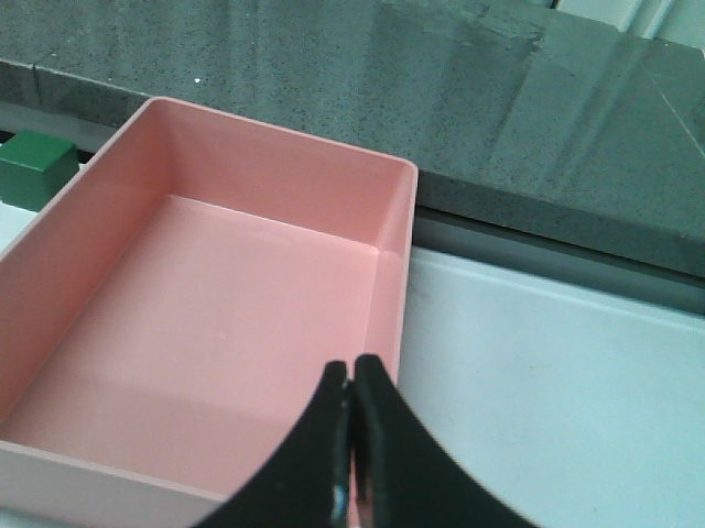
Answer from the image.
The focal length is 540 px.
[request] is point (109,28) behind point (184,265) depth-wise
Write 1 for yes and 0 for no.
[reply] 1
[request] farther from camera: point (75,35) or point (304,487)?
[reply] Point (75,35)
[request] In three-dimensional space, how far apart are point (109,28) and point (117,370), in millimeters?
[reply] 371 millimeters
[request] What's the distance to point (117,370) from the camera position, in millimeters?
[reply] 387 millimeters
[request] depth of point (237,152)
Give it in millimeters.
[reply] 495 millimeters
